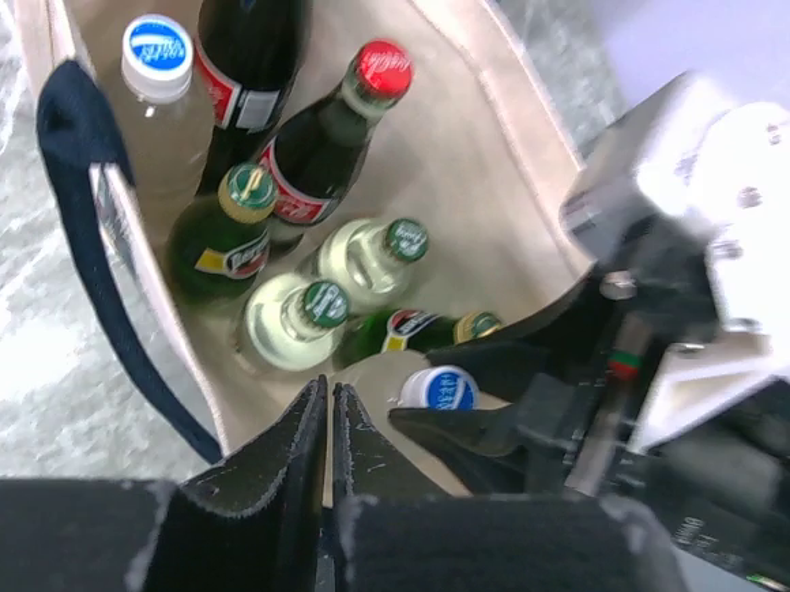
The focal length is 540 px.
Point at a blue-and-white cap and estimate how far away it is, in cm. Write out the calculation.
Location: (155, 44)
Edges: (121, 57), (192, 57)
Size in the image = 192 - 121 = 71 px
Real size ~ 3.0 cm
Depth = focal length * real size / size in the image = 540 * 3.0 / 71 = 22.8 cm
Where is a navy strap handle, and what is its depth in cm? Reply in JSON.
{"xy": [76, 129], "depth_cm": 17.8}
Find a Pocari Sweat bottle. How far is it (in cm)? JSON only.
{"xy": [165, 114], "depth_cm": 26.5}
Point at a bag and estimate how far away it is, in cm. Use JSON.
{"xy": [473, 157], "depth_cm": 31.0}
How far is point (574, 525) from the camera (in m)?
0.032
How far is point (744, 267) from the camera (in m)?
0.091
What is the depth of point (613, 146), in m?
0.117
